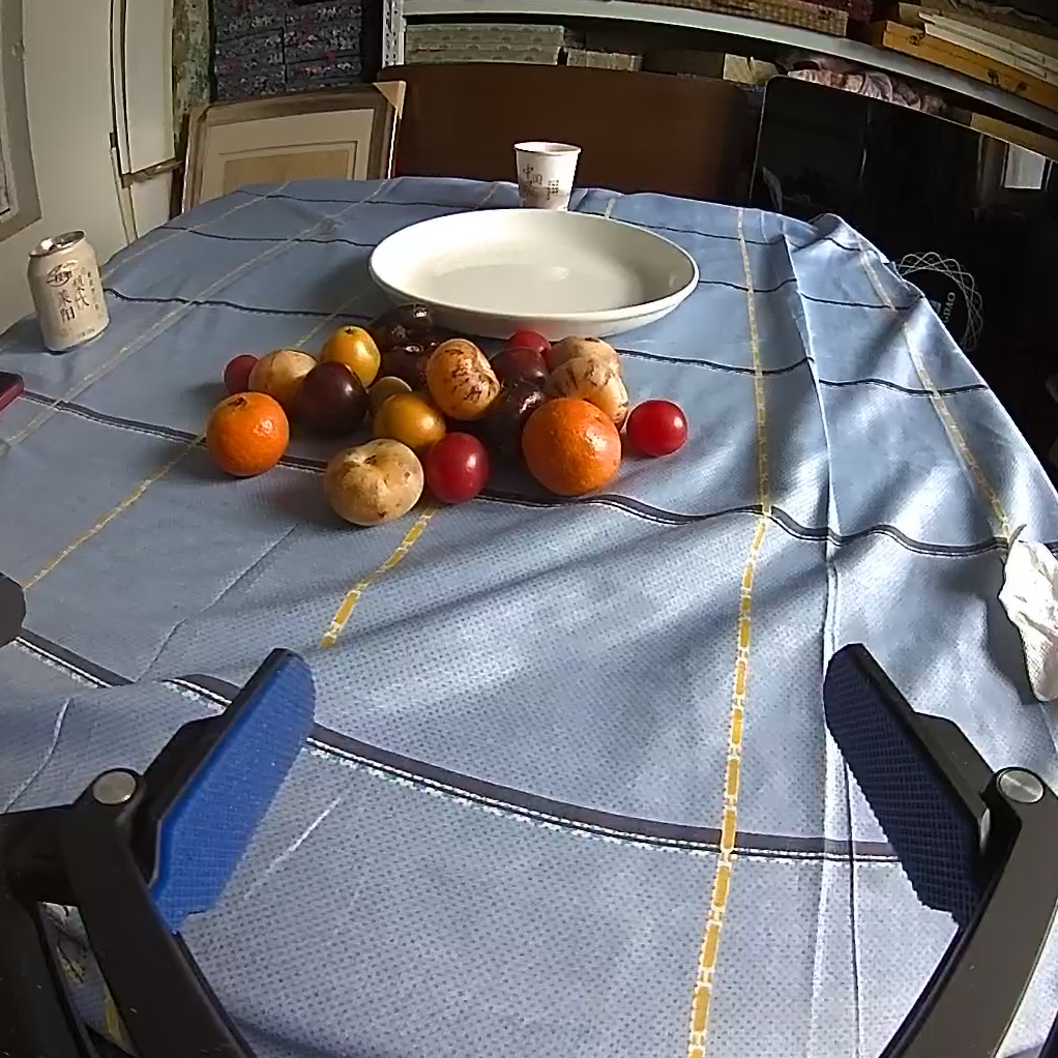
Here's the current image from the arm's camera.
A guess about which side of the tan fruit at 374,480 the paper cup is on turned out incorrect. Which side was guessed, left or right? left
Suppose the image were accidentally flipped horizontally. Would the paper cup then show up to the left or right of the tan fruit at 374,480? left
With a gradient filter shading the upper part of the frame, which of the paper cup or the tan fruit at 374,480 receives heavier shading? the paper cup
